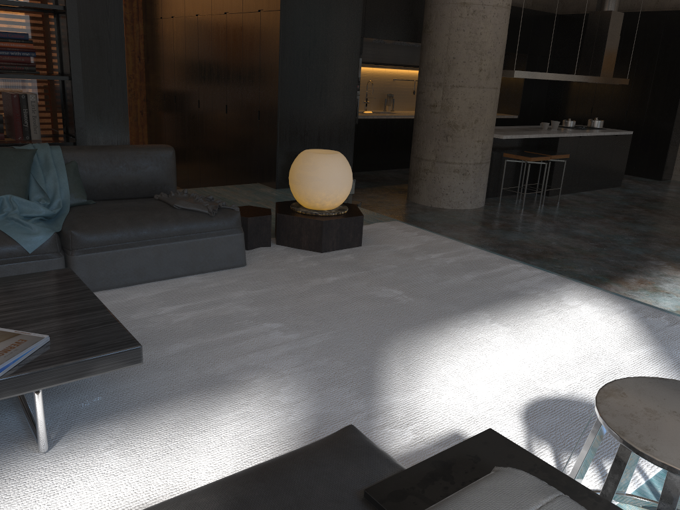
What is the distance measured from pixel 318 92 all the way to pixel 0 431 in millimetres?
4791

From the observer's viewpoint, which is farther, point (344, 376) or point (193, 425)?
point (344, 376)

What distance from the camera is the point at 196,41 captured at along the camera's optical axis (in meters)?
7.06

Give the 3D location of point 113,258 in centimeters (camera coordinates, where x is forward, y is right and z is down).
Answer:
(317, -122, 2)

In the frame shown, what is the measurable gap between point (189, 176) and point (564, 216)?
4969mm

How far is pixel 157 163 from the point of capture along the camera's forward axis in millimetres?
3739

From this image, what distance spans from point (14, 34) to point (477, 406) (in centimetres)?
448

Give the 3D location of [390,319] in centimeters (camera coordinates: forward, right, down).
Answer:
(304, 26, 33)

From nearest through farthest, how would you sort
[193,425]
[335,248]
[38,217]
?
[193,425] → [38,217] → [335,248]

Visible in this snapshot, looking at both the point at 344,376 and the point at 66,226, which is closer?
the point at 344,376

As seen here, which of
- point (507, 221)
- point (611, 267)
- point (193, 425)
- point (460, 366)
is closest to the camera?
point (193, 425)

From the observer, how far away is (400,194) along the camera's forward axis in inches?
333

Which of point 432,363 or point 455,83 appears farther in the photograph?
point 455,83

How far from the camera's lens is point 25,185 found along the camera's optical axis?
3168mm

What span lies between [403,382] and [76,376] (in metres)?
1.25

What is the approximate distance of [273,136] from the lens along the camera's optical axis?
5983 millimetres

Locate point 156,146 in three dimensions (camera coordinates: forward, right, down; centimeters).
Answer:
(379, -118, -70)

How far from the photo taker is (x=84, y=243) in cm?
306

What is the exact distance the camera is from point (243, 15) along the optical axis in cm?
611

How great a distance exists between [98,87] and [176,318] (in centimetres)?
272

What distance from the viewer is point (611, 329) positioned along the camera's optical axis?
3.08 metres

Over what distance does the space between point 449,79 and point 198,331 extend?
5.59 metres

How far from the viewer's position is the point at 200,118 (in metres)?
7.25
